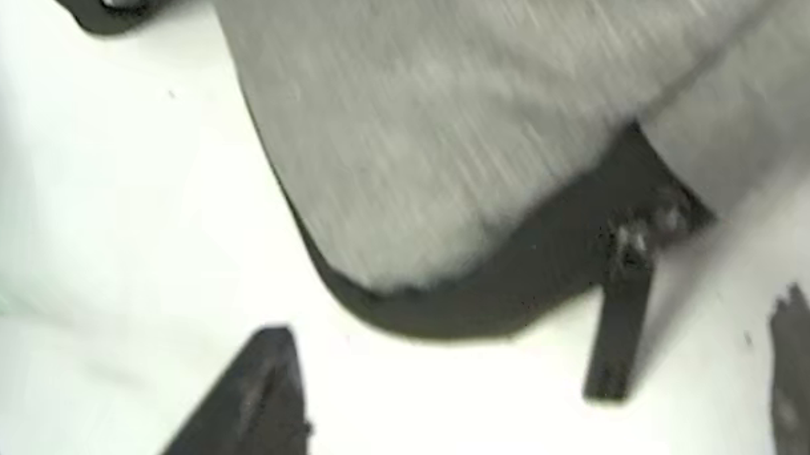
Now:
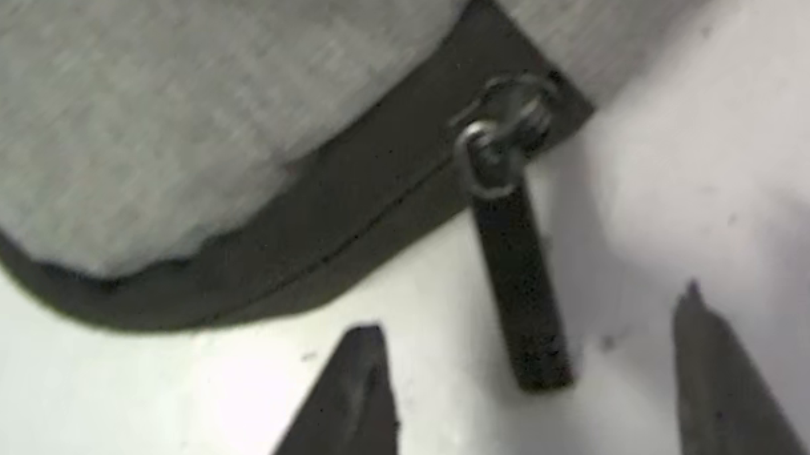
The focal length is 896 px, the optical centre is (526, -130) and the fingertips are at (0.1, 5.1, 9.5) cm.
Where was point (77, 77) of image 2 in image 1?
[366, 143]
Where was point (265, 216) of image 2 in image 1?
[470, 262]
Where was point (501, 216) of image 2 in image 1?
[624, 292]
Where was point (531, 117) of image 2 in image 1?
[669, 220]
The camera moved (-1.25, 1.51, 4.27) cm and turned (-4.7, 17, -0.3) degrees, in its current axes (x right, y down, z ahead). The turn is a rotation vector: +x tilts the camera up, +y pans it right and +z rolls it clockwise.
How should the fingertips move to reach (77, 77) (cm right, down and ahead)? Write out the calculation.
Same point in image 1: (366, 143)
Lens distortion: small
Corrected for the turn = (366, 143) rotated by (4.7, -17, 0.3) degrees = (73, 86)
Disparity in y = 86 − 77 = 9 px, too small to triangulate
Estimated depth ≈ 10.9 cm
Right of the camera = (x − centre x) × depth / focal length = (77 − 526) × 10.9 / 896 = -5.5 cm
Down from the camera = (y − centre y) × depth / focal length = (77 − (-130)) × 10.9 / 896 = 2.5 cm
From the fingertips = (right, down, depth) − fingertips = (-5.5, 2.5, 10.9) − (0.1, 5.1, 9.5) = (-5.6, -2.6, 1.4) cm
Between the fingers? no
